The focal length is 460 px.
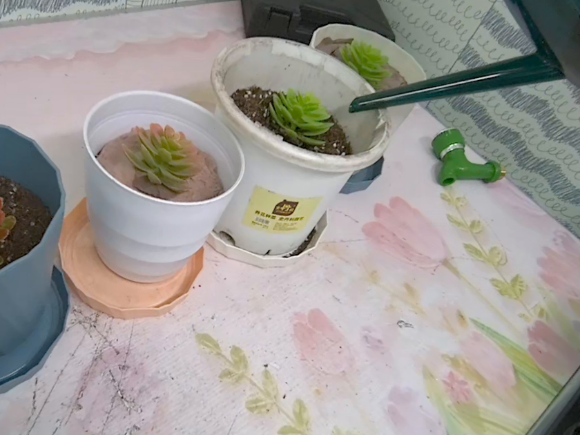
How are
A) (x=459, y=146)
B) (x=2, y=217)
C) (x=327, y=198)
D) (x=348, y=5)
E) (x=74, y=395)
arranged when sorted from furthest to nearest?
(x=348, y=5)
(x=459, y=146)
(x=327, y=198)
(x=74, y=395)
(x=2, y=217)

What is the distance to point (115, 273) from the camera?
0.392 metres

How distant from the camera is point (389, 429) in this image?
41.8 cm

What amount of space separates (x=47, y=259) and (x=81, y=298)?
0.372 feet

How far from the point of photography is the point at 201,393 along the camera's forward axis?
367mm

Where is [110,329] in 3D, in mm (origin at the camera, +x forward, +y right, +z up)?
(369, -153, -89)

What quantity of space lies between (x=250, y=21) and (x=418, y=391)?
0.544m

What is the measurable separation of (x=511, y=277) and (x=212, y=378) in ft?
1.334

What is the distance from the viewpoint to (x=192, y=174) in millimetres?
377

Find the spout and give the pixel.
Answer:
(460, 85)

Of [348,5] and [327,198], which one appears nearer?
[327,198]

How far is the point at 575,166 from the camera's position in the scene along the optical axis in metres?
0.788

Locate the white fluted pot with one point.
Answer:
[411,70]

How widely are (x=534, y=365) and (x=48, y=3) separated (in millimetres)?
740

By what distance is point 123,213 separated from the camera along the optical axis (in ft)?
1.068

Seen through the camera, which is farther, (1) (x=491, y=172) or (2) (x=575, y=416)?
(1) (x=491, y=172)

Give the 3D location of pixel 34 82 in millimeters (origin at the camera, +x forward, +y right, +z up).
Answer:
(524, -309, 154)

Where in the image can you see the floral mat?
(257, 389)

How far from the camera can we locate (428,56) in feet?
2.899

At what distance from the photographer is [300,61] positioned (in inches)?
19.41
